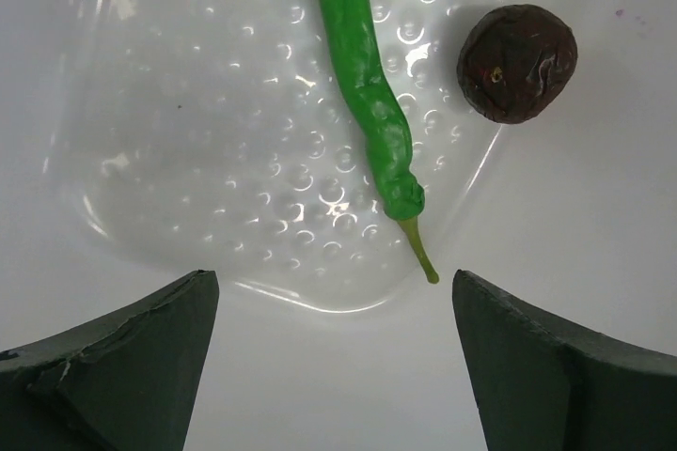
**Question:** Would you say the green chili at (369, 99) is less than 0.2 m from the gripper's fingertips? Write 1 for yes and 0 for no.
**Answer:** 1

